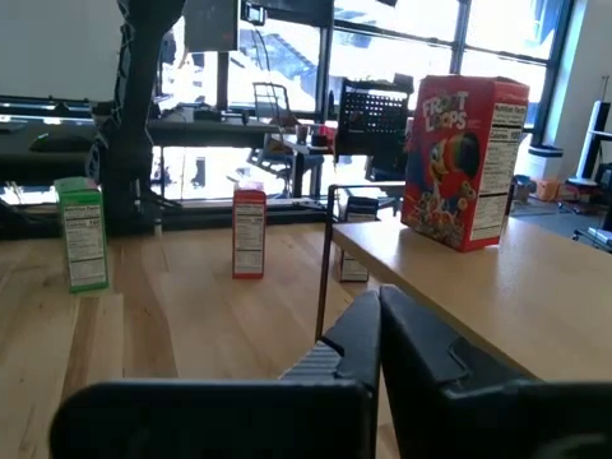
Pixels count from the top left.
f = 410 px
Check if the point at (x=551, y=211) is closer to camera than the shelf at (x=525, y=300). Nope
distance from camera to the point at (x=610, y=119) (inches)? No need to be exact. 163 in
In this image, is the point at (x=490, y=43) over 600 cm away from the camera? Nope
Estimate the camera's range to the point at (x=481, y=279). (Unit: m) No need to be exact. 0.25 m
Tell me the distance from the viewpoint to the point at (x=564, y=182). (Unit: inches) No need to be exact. 176 in
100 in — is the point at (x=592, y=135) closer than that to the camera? Nope
